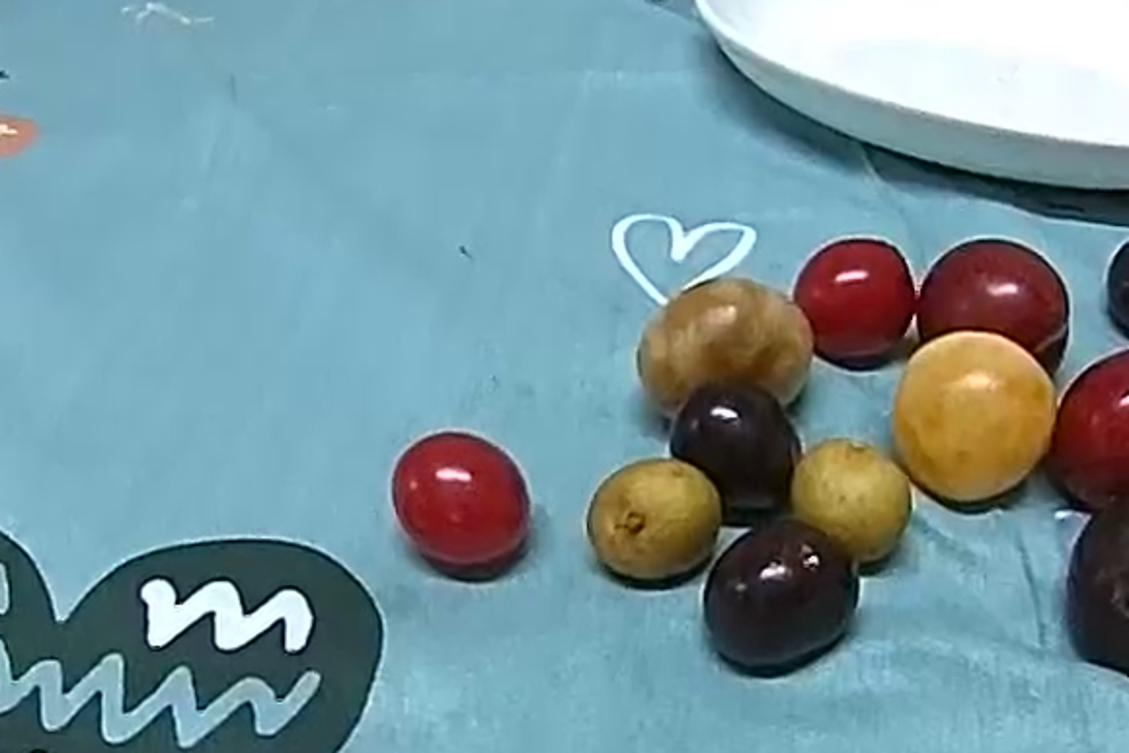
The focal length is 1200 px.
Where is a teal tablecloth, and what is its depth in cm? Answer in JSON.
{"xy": [236, 198], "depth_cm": 38.3}
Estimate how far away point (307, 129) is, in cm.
42.2
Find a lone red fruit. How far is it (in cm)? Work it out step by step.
Pixel: (461, 504)
Opposite edges: (461, 432), (461, 578)
Span in the image = 578 − 432 = 146 px
Actual span ≈ 3.1 cm
Distance = focal length × actual span / span in the image = 1200 × 3.1 / 146 = 25.5 cm
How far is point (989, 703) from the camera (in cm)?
22.8
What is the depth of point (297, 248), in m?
0.36
